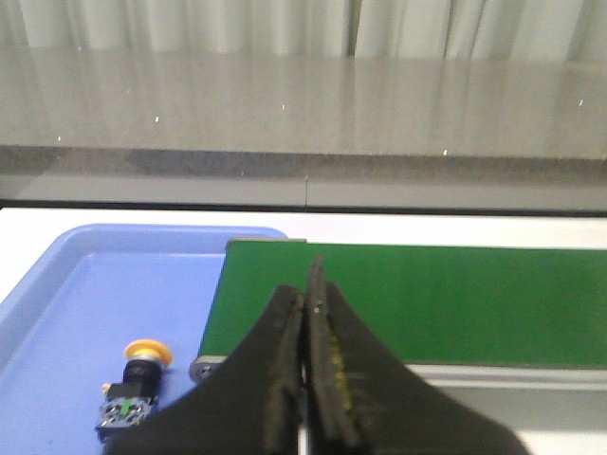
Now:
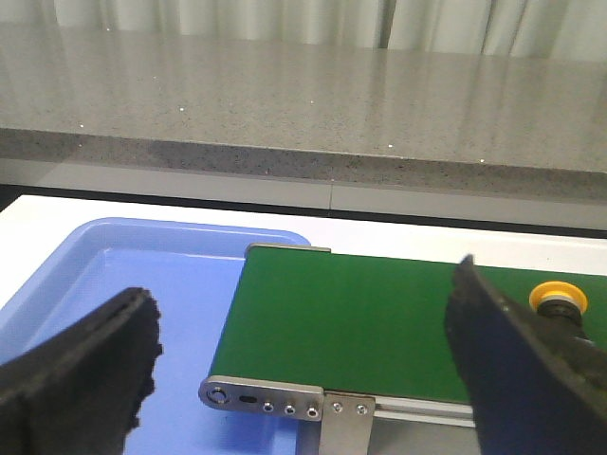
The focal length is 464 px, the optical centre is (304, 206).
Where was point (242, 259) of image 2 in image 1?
[223, 254]
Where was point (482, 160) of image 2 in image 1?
[445, 153]
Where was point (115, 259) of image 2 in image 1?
[98, 263]
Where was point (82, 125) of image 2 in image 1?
[58, 138]
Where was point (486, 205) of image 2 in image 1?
[452, 194]
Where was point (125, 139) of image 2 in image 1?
[103, 149]
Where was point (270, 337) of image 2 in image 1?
[253, 318]
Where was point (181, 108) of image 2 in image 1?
[156, 118]
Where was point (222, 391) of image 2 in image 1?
[210, 369]
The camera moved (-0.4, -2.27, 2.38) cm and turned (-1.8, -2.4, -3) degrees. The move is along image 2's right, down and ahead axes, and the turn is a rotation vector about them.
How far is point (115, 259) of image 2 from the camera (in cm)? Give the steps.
Match in image 1: (98, 263)
Lens distortion: small
Without the rotation = (98, 263) rotated by (1.8, 2.4, 3) degrees = (119, 237)
Shift in y = 237 − 259 = -22 px
Pixels from centre = 237 − 206 = 31 px
Depth = (focal length × move down − pixels from centre × move ahead) / shift = (464 × (-2.27) − 31 × 2.38) / (-22) = (-1053.28 − 73.78) / (-22) = -1127.06 / (-22) = 51.2 cm
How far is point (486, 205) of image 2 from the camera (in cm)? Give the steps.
Match in image 1: (452, 194)
Lens distortion: small
Without the rotation = (452, 194) rotated by (1.8, 2.4, 3) degrees = (475, 188)
Shift in y = 188 − 205 = -17 px
Pixels from centre = 188 − 206 = -18 px
Depth = (focal length × move down − pixels from centre × move ahead) / shift = (464 × (-2.27) − (-18) × 2.38) / (-17) = (-1053.28 − (-42.84)) / (-17) = -1010.44 / (-17) = 59.4 cm
